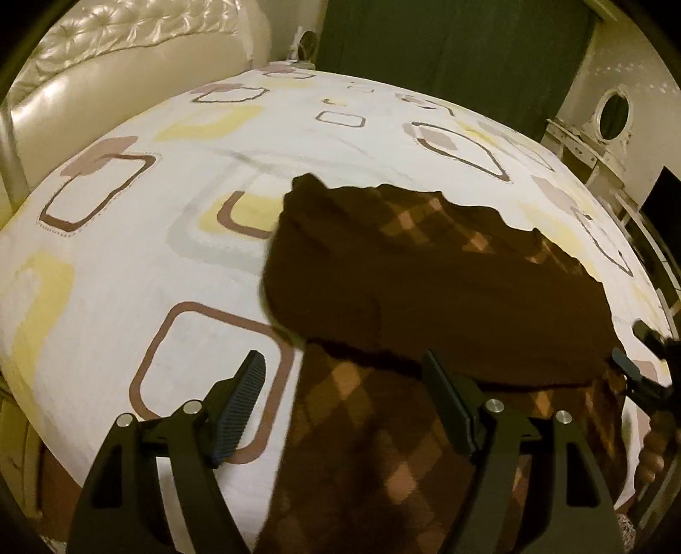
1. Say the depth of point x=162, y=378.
13.5 cm
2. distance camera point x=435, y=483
11.4 cm
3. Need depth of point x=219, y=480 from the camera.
10.5 cm
